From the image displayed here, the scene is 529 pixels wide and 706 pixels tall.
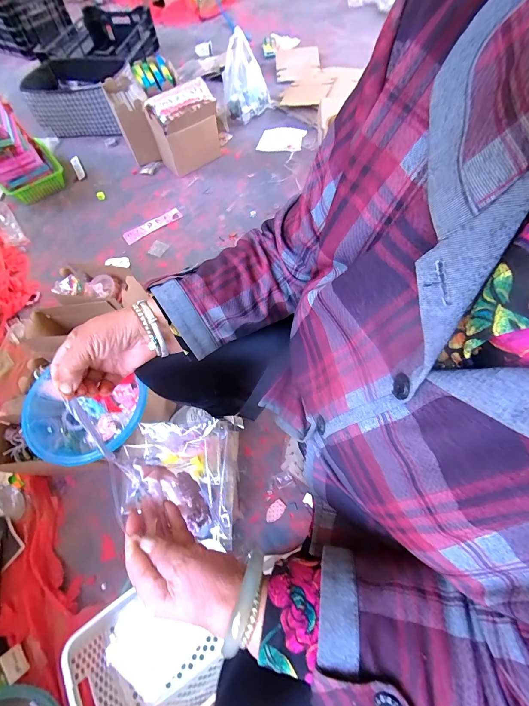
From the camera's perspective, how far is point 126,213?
120.9 centimetres

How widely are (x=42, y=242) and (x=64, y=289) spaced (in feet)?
1.841

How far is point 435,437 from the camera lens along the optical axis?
0.614ft

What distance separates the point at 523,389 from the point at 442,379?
0.117 feet

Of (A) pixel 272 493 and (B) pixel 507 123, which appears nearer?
(B) pixel 507 123

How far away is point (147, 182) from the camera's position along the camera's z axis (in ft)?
4.284

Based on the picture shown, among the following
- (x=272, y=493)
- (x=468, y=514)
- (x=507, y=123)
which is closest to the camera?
(x=507, y=123)

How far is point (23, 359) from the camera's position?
907 millimetres

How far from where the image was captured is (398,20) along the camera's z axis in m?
0.170

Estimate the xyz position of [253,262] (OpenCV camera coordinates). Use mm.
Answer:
(-12, -106, 350)

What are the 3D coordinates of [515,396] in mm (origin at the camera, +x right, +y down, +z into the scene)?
(112, 19, 133)

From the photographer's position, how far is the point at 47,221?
1243 mm

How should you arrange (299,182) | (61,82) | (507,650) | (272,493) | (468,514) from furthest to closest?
(61,82) → (299,182) → (272,493) → (507,650) → (468,514)

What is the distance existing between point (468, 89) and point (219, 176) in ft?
4.354

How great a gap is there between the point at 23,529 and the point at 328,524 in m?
0.762

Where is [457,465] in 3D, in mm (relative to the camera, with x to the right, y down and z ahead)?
(113, 65, 174)

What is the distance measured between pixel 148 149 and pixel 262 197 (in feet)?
1.929

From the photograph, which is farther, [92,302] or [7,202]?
[7,202]

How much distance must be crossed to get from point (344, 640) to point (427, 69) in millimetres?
376

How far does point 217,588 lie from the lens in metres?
0.238

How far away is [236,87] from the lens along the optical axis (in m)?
1.422

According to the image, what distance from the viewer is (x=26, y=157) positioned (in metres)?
1.166

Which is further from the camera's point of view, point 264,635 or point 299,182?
point 299,182
